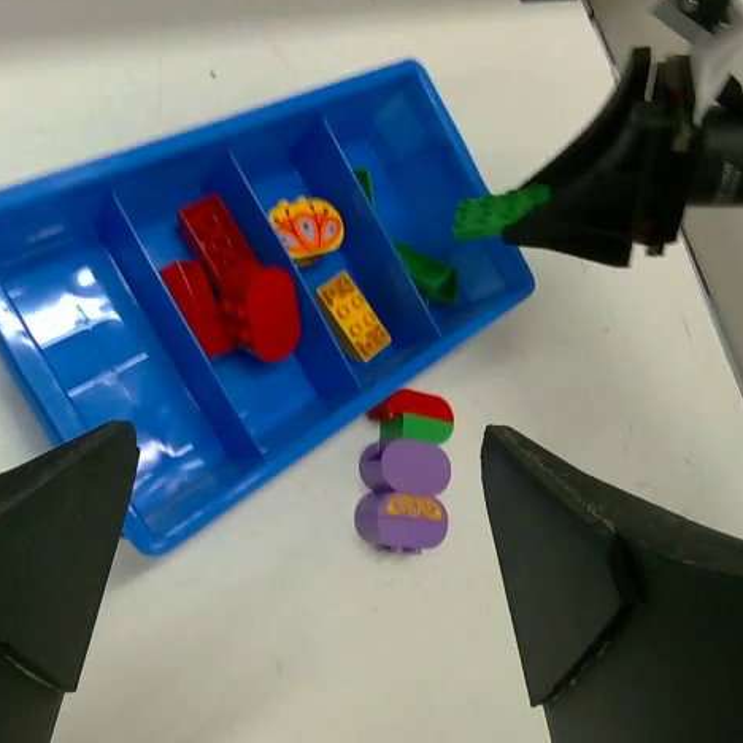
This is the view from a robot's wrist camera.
**Rejecting the object shown higher in the frame, which of the yellow brick located at [359, 329] or the purple oval lego located at [408, 465] would be chosen?**
the purple oval lego

**If your gaze crosses the photo side to side and lands on the yellow brick located at [359, 329] later than the long green plastic brick located at [483, 218], which edge is it heading toward, right or left?**
left

**Should a rope on the long green plastic brick located at [483, 218] be pulled leftwards to centre it in the frame?**
yes

